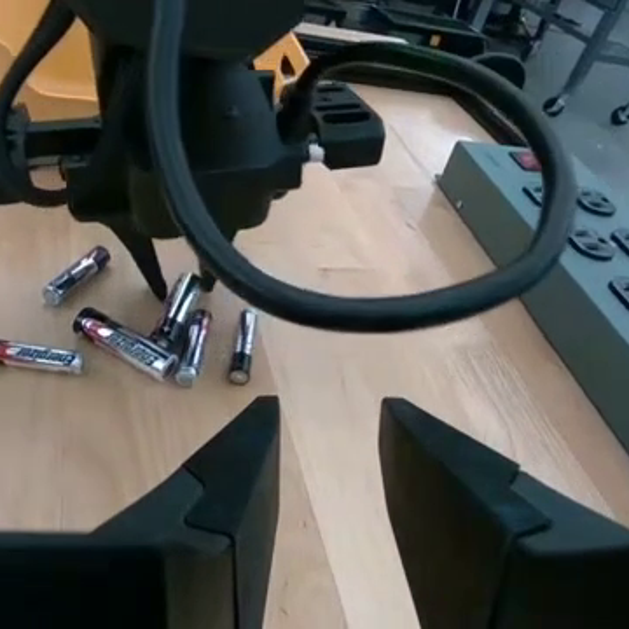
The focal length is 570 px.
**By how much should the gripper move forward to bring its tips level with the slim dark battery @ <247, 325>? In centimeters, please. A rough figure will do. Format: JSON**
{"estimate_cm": 16}

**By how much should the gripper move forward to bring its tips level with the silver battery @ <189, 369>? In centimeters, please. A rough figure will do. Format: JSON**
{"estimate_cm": 13}

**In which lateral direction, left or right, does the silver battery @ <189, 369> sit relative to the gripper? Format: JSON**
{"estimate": "left"}

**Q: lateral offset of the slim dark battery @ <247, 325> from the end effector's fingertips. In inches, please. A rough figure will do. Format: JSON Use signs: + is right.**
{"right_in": -1}

